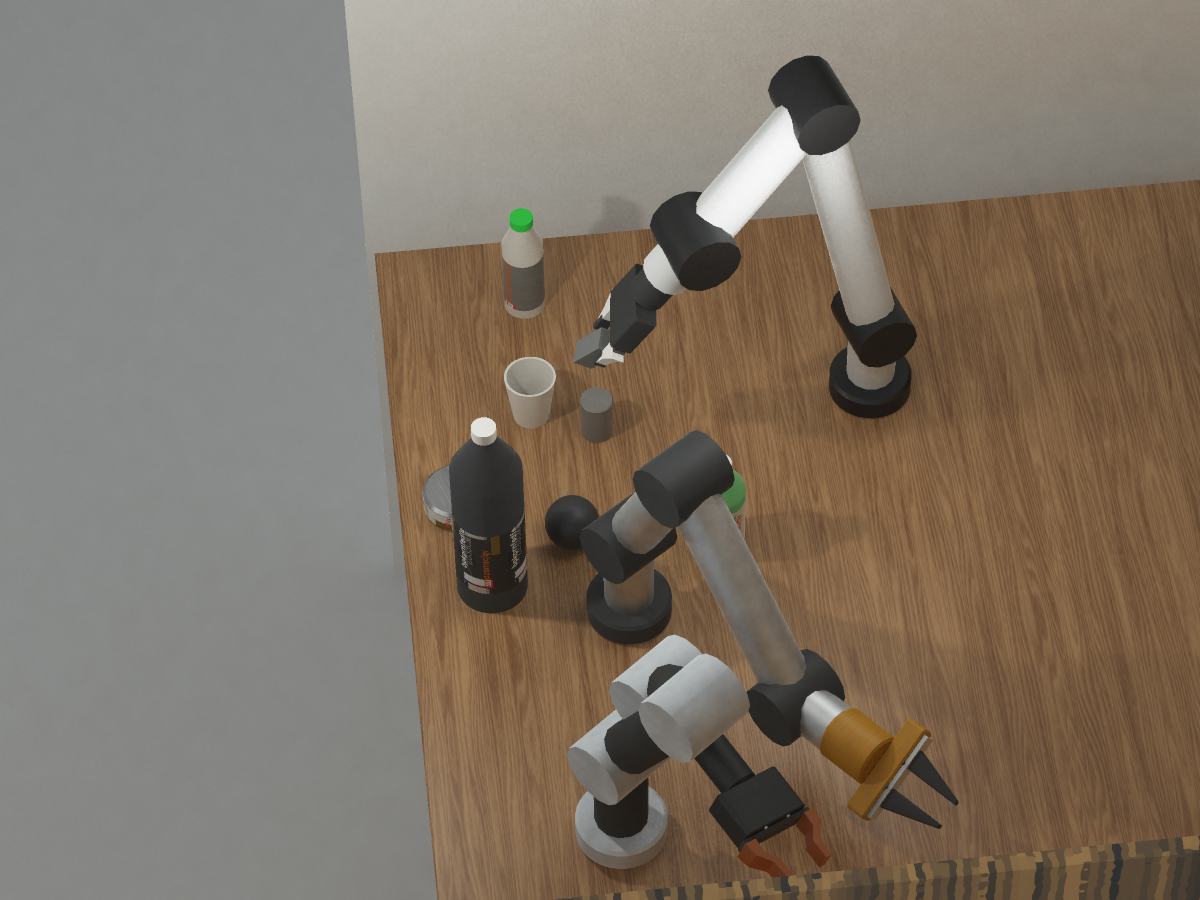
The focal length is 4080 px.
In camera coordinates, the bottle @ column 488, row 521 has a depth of four hundred eighty-eight centimetres.
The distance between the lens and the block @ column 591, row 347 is four hundred ninety-four centimetres.
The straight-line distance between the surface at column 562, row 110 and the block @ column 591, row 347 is fifty-five centimetres.
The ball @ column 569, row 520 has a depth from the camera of five hundred four centimetres.
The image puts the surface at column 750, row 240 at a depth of five hundred forty centimetres.
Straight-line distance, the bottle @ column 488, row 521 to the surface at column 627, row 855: forty-four centimetres.
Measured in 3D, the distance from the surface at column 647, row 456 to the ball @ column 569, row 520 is nineteen centimetres.
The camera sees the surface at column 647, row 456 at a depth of five hundred eighteen centimetres.
